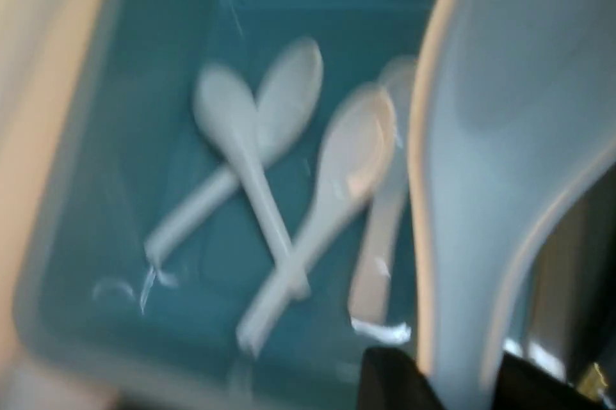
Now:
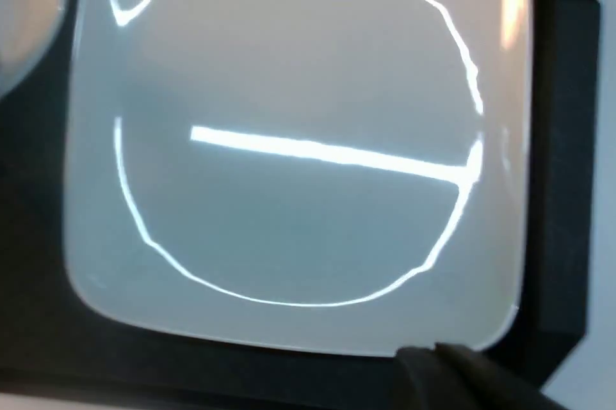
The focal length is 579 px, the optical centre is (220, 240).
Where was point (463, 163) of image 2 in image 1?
out of view
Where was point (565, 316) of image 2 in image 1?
out of view
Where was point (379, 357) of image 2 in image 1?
out of view
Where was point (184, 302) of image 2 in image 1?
out of view
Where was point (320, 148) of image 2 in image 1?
out of view
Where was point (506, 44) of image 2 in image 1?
out of view
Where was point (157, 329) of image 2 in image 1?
out of view
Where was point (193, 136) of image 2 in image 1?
out of view
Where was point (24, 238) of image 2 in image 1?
out of view
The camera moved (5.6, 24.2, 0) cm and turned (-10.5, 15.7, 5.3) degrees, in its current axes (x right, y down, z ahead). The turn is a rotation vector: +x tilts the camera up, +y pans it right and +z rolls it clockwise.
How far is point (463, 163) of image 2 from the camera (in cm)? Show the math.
In image 1: out of view, so can't triangulate
Depth ≈ 31.5 cm
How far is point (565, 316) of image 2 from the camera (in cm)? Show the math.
In image 1: out of view, so can't triangulate
Depth ≈ 29.3 cm
